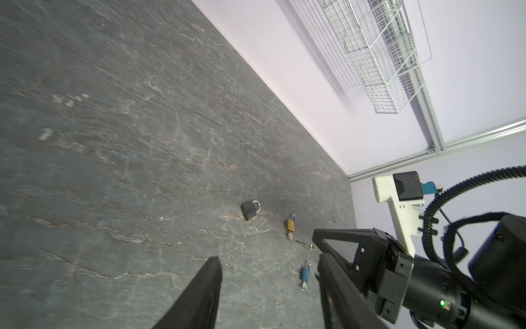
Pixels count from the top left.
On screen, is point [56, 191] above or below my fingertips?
In the photo, point [56, 191] is above the fingertips.
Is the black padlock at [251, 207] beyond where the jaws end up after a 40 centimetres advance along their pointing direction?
no
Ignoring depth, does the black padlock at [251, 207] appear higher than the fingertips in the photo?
Yes.
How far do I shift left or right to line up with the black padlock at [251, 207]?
The sideways correction needed to align the end effector with the black padlock at [251, 207] is 2.9 centimetres left.
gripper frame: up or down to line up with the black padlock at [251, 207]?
In the tool frame, pointing straight at the black padlock at [251, 207] requires the gripper to move down.
